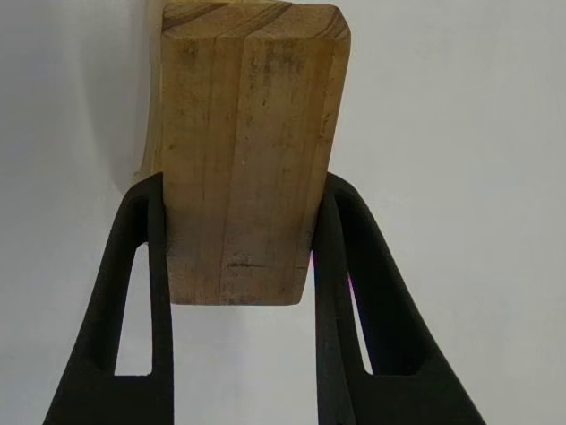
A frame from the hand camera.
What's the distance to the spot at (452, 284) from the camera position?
about 23.8 cm
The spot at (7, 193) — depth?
about 15.7 cm
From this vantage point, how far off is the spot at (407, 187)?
about 21.2 cm
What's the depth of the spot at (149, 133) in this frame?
about 16.8 cm
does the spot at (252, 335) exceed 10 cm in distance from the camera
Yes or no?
yes
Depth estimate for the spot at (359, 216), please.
about 12.1 cm
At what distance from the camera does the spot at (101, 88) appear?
about 15.8 cm
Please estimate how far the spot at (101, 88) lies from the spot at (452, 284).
about 15.4 cm
